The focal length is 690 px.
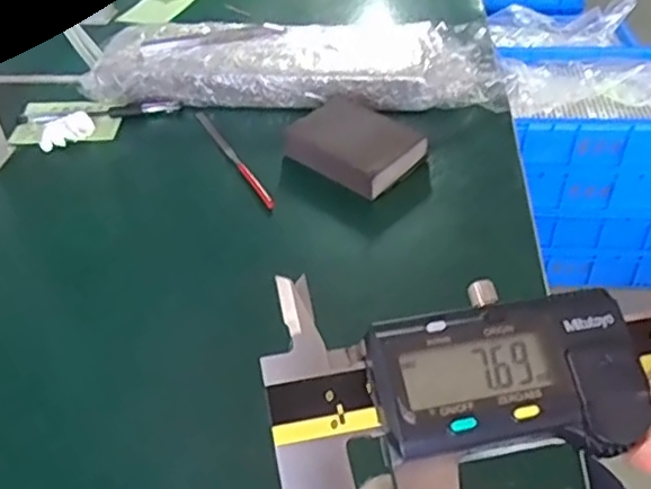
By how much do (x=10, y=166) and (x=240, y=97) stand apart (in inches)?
7.94

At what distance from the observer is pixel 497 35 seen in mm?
1556

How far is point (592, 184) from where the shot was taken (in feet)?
4.12

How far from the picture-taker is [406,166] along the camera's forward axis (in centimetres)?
52.9

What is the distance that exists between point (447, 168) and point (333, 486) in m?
0.43

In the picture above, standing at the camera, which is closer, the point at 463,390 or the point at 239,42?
the point at 463,390

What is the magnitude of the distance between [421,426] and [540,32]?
150.4 cm

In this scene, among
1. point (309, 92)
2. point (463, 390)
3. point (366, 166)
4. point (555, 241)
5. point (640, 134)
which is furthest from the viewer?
point (555, 241)

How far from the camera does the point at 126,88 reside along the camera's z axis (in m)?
0.62

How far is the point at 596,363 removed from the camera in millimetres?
150

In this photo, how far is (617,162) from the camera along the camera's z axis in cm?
121.3

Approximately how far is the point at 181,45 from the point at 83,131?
123mm

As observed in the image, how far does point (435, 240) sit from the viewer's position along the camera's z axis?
1.610ft

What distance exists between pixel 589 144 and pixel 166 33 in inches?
32.54

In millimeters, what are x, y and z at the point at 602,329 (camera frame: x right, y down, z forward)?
(62, 19, 154)

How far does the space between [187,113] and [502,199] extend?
290mm

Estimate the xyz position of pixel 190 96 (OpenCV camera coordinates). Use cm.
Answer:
(-11.9, -13.1, 61.4)

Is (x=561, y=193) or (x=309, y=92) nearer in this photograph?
(x=309, y=92)

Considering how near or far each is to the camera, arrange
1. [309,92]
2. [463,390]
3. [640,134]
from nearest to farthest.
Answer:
[463,390], [309,92], [640,134]

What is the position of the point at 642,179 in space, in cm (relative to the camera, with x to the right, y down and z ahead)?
(56.4, -11.5, 123.0)

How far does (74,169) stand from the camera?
0.60 m

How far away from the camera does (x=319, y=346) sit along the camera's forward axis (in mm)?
153

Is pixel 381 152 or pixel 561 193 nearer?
pixel 381 152
